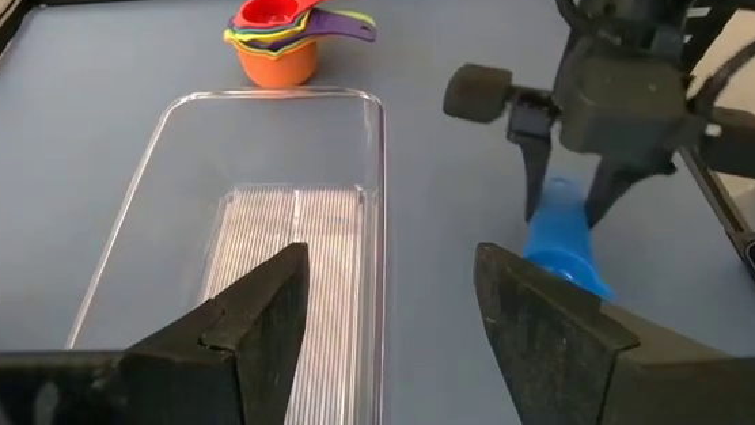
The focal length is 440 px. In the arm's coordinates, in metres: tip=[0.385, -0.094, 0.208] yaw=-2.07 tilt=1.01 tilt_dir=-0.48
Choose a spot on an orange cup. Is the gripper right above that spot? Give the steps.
Orange cup: at (284, 71)
Where the gripper would land: (385, 421)
Error right in the image ≈ -0.084 m
Error up in the image ≈ 0.297 m
Image right, in the arm's axes = (cos(yaw), sin(yaw)) = (cos(-2.07), sin(-2.07)) = (-0.479, -0.878)
Image up, in the arm's axes = (-sin(yaw), cos(yaw)) = (0.878, -0.479)
Move = error right × image right + error up × image up = -0.084 × (-0.479, -0.878) + 0.297 × (0.878, -0.479) = (0.301, -0.069) m
New position = tip + move = (0.385, -0.094) + (0.301, -0.069) = (0.686, -0.163) m
Distance to move = √(0.301² + (-0.069)²) = 0.309 m
Lined up (within 0.02 m)? 0.309 ≥ 0.02, so no
